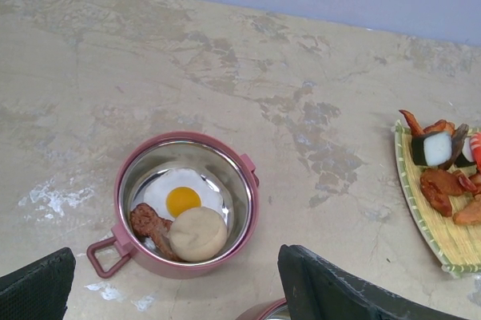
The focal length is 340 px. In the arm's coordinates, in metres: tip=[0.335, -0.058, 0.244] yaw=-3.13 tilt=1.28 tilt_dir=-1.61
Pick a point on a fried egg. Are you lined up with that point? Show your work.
Fried egg: at (177, 193)
Where the gripper would land if lowered straight down: (151, 309)
Offset right in the picture ≈ 0.020 m
Offset up in the picture ≈ 0.125 m
Picture right, in the arm's axes = (cos(yaw), sin(yaw)) = (cos(-3.13), sin(-3.13)) = (-1.000, -0.012)
Picture up, in the arm's axes = (-sin(yaw), cos(yaw)) = (0.012, -1.000)
Move = offset right · picture right + offset up · picture up = 0.020 · (-1.000, -0.012) + 0.125 · (0.012, -1.000) = (-0.018, -0.125) m
Target = tip + move = (0.335, -0.058) + (-0.018, -0.125) = (0.317, -0.183) m
Length of the move = √((-0.018)² + (-0.125)²) = 0.126 m
Lined up (within 0.02 m)? 0.126 ≥ 0.02, so no
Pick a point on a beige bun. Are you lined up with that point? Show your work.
Beige bun: at (199, 227)
Where the gripper would land if lowered straight down: (151, 309)
Offset right in the picture ≈ 0.039 m
Offset up in the picture ≈ 0.072 m
Picture right, in the arm's axes = (cos(yaw), sin(yaw)) = (cos(-3.13), sin(-3.13)) = (-1.000, -0.012)
Picture up, in the arm's axes = (-sin(yaw), cos(yaw)) = (0.012, -1.000)
Move = offset right · picture right + offset up · picture up = 0.039 · (-1.000, -0.012) + 0.072 · (0.012, -1.000) = (-0.038, -0.072) m
Target = tip + move = (0.335, -0.058) + (-0.038, -0.072) = (0.297, -0.130) m
Length of the move = √((-0.038)² + (-0.072)²) = 0.081 m
Lined up (within 0.02 m)? 0.081 ≥ 0.02, so no
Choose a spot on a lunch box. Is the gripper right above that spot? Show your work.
Lunch box: at (177, 149)
Where the gripper would land if lowered straight down: (151, 309)
Offset right in the picture ≈ 0.016 m
Offset up in the picture ≈ 0.163 m
Picture right, in the arm's axes = (cos(yaw), sin(yaw)) = (cos(-3.13), sin(-3.13)) = (-1.000, -0.012)
Picture up, in the arm's axes = (-sin(yaw), cos(yaw)) = (0.012, -1.000)
Move = offset right · picture right + offset up · picture up = 0.016 · (-1.000, -0.012) + 0.163 · (0.012, -1.000) = (-0.014, -0.163) m
Target = tip + move = (0.335, -0.058) + (-0.014, -0.163) = (0.321, -0.221) m
Length of the move = √((-0.014)² + (-0.163)²) = 0.164 m
Lined up (within 0.02 m)? 0.164 ≥ 0.02, so no
